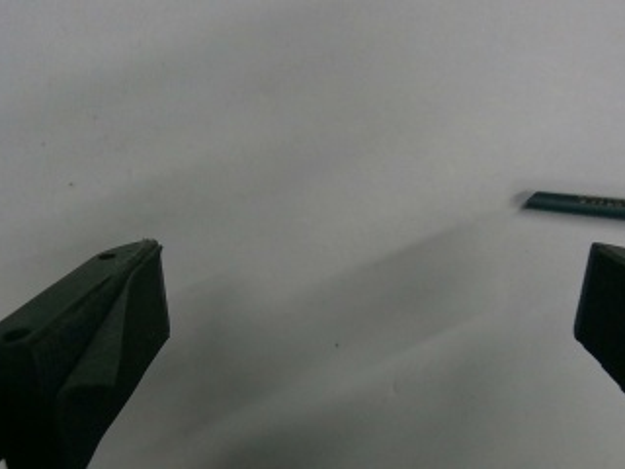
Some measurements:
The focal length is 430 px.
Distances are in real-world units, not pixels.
Going straight from pixel (237,208) to pixel (170,63) covers 4.2 centimeters.
The vector from pixel (407,301) to pixel (114,22) has a length of 10.8 centimeters.
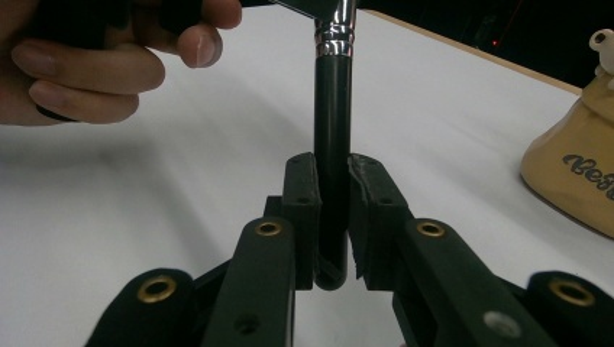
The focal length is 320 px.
Going straight from pixel (91,177) to pixel (332,28) covers 16.5 centimeters.
The vector from pixel (196,207) to pixel (275,140) has a length of 7.7 centimeters.
